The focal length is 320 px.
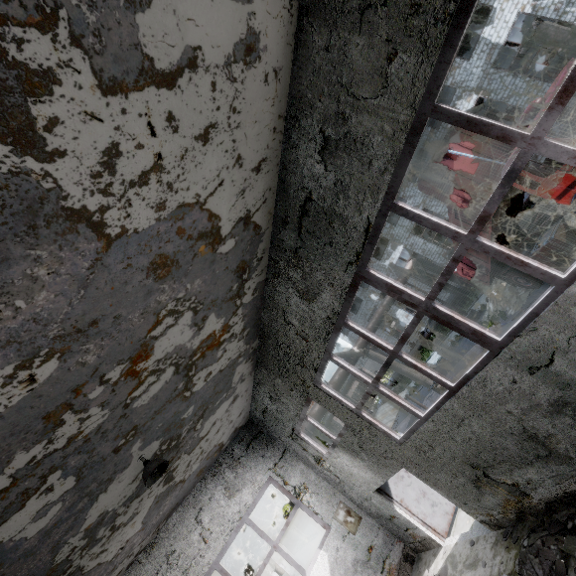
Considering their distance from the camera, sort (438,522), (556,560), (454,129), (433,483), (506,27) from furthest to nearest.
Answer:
(506,27) > (454,129) > (438,522) > (433,483) > (556,560)

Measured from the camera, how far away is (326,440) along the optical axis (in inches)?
2043

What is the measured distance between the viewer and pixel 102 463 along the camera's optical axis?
535cm

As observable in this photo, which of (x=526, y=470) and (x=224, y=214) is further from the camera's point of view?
(x=526, y=470)

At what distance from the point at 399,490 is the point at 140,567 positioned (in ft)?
25.2

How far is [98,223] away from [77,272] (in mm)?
529

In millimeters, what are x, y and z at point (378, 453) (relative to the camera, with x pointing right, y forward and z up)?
(2356, 8260, -4244)

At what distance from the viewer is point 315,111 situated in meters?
4.31

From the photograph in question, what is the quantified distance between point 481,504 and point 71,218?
907 cm

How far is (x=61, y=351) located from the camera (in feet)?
11.5

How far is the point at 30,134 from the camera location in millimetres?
2297

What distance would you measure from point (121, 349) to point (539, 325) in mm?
5541

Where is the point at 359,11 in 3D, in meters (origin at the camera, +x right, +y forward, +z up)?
(0.79, 3.40, 3.08)

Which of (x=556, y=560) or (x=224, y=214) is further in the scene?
(x=556, y=560)

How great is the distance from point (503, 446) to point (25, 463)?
720 centimetres

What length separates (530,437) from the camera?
5.20 m

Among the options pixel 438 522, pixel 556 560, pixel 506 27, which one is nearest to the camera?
pixel 556 560

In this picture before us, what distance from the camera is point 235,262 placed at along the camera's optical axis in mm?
5593

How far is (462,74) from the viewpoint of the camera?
2098 cm

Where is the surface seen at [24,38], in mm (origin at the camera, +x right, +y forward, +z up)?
(-1655, 2010, 1575)

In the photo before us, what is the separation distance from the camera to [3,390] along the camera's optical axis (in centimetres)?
320

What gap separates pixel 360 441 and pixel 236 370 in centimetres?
375

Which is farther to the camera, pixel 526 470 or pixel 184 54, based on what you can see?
pixel 526 470
